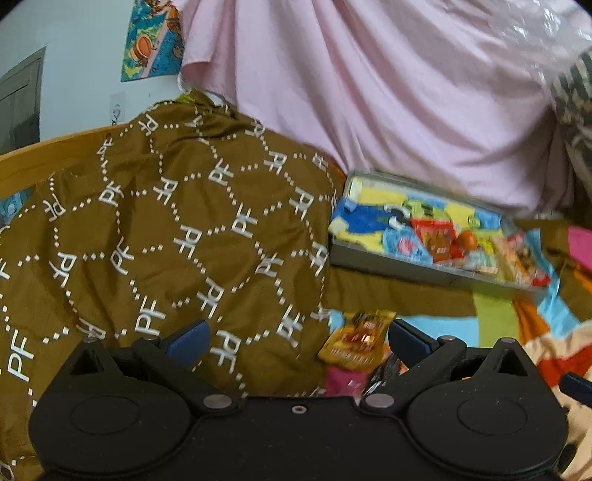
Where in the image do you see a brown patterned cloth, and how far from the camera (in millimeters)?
[166, 241], 266 millimeters

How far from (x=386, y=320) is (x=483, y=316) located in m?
0.145

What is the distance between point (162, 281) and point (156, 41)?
646 millimetres

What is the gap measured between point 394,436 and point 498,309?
36.7 cm

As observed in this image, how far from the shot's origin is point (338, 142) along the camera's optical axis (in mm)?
482

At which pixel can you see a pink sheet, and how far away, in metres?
(370, 93), 0.441 metres

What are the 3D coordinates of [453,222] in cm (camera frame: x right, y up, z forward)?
(29.1, 6.2, 46.2)

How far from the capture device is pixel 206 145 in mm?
322

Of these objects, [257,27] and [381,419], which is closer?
[381,419]

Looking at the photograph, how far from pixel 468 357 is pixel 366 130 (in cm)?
48.1

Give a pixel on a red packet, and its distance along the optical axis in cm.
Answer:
(434, 237), 40.0 cm

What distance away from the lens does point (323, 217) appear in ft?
1.098

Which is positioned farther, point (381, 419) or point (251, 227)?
point (251, 227)

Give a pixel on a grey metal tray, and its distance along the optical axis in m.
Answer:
(388, 265), 0.334 m

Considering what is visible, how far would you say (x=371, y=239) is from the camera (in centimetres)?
39.9

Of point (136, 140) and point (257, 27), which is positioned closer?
point (136, 140)

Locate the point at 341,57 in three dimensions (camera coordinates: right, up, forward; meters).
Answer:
(0.081, 0.374, 0.422)

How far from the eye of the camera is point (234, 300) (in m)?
0.261

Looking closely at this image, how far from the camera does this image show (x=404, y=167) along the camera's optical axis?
48.3 centimetres

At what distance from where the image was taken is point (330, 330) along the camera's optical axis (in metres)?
0.294

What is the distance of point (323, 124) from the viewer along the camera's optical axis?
0.475 metres

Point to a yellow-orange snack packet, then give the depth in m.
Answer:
(357,342), 0.271 m
